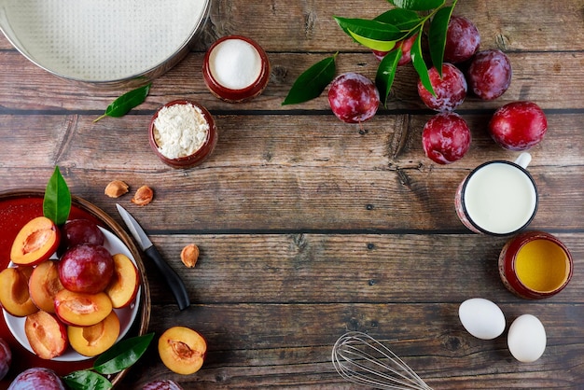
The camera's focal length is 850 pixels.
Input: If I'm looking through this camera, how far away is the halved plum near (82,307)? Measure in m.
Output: 0.923
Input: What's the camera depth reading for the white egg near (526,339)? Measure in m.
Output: 0.997
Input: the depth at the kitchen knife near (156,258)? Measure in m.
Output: 1.016
